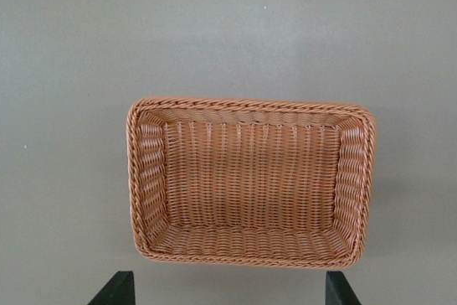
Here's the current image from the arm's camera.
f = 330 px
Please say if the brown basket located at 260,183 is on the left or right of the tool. right
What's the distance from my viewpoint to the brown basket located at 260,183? 20.5 inches
